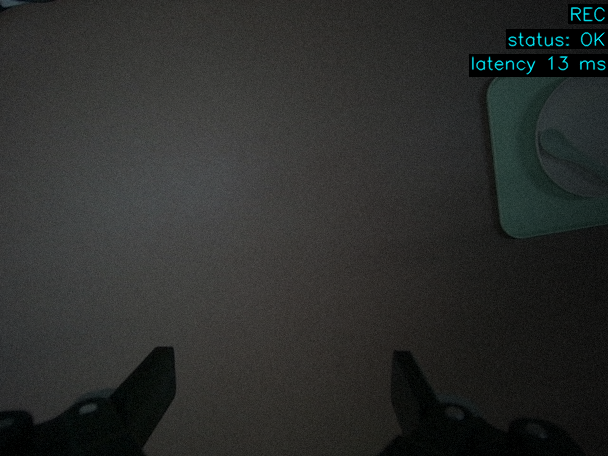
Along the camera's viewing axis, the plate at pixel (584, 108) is 570 millimeters out.
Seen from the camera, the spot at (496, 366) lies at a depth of 628 millimeters.
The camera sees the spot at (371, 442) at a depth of 647 millimeters.
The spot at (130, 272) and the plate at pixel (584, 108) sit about 779 millimeters from each other.
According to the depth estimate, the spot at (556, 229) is 598 millimeters from the camera.
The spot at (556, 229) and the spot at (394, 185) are 277 millimeters apart.
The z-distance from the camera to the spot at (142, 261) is 618 millimeters.
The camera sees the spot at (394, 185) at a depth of 599 millimeters.
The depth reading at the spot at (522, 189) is 592 millimeters.
